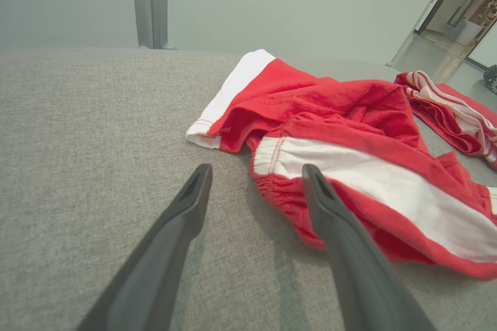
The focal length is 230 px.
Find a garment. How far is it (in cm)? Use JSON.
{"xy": [445, 221], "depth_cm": 12.2}
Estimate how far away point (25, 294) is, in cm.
8.6
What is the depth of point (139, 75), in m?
0.215
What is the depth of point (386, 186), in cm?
12.0
